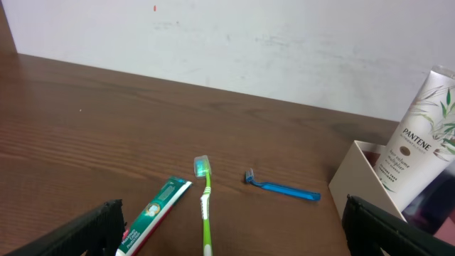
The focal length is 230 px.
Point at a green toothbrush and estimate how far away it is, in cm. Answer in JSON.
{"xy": [202, 171], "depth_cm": 33.1}
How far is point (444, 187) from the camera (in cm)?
23.5
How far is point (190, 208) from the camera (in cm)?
28.7
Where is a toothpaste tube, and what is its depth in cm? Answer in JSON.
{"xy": [136, 235], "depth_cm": 22.6}
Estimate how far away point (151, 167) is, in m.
0.334
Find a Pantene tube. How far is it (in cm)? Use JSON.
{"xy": [417, 155], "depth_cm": 22.7}
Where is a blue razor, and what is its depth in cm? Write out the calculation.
Pixel: (302, 194)
Opposite edges: (245, 174), (317, 200)
Span in pixels = sqrt((317 - 245)^2 + (200 - 174)^2) = 77 px
Actual span ≈ 10.9 cm
Depth = focal length * actual span / span in pixels = 230 * 10.9 / 77 = 32.6 cm
